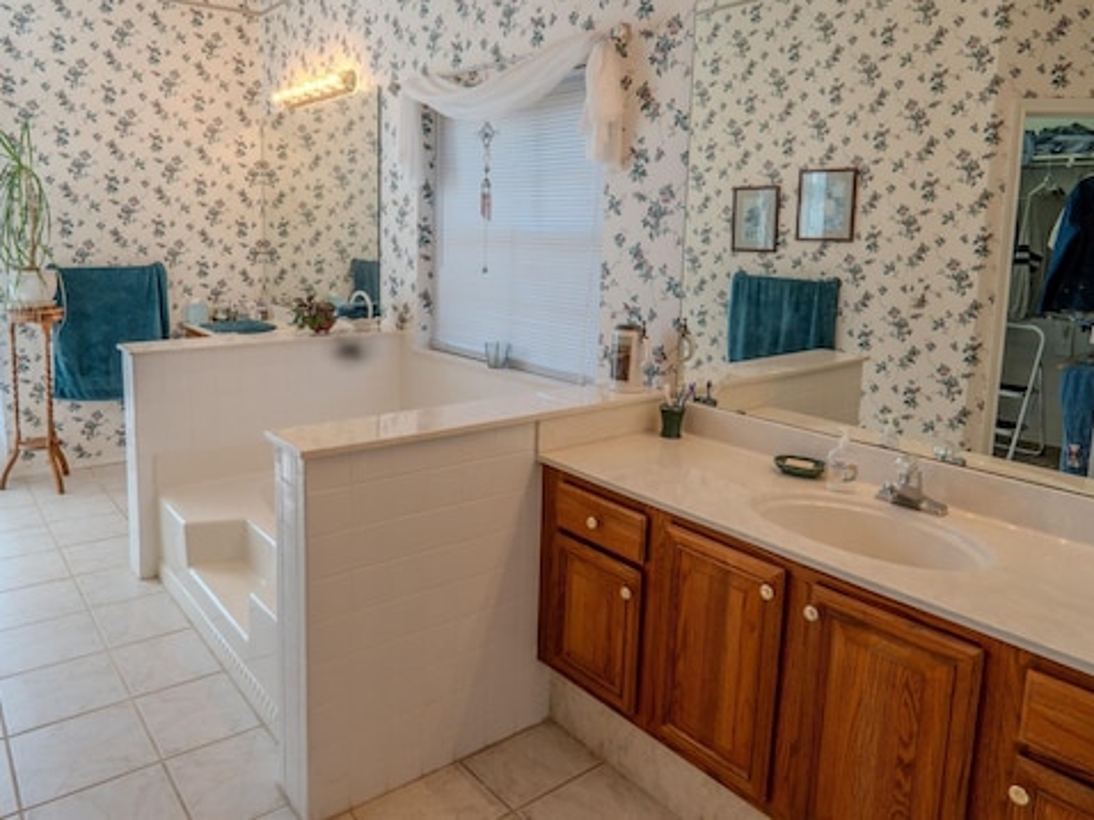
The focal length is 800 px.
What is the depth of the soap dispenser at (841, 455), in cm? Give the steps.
Opposite edges: (843, 428), (843, 490)
Real size ≈ 15.6 cm
Size in the image = 490 − 428 = 62 px
Depth = focal length × real size / size in the image = 800 × 15.6 / 62 = 201.3 cm
